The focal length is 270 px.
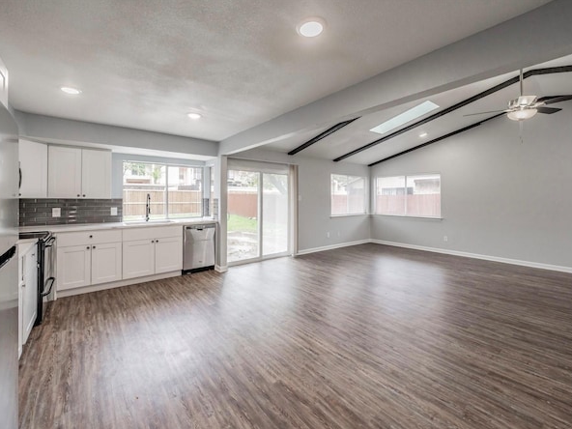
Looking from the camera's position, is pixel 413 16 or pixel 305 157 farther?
pixel 305 157

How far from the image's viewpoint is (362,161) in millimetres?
7989

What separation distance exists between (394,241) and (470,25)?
22.2 feet

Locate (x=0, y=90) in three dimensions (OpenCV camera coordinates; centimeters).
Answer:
(-153, -66, 143)

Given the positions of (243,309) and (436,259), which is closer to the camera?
(243,309)

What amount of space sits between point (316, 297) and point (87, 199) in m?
3.98

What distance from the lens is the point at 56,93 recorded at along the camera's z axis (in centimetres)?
286

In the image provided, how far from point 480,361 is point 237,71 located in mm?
3310

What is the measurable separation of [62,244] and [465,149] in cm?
808

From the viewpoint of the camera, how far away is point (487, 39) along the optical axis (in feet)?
6.00

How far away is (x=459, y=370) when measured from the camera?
7.22 feet

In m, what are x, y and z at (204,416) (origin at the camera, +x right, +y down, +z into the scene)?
(-0.52, 1.30, 1.72)

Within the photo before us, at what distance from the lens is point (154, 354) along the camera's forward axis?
2.40 meters

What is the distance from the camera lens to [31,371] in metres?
2.13

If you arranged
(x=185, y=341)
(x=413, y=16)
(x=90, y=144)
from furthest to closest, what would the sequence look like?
(x=90, y=144) > (x=185, y=341) > (x=413, y=16)

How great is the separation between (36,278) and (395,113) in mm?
5661

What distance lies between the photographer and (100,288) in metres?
4.00

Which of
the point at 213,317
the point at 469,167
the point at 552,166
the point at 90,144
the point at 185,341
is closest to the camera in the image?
the point at 185,341

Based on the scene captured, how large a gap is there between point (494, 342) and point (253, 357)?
7.64ft

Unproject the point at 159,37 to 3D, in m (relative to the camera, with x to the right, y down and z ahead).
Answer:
(-0.89, -1.26, 1.91)

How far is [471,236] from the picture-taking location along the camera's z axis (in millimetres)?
6380

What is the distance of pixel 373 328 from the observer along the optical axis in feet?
9.60
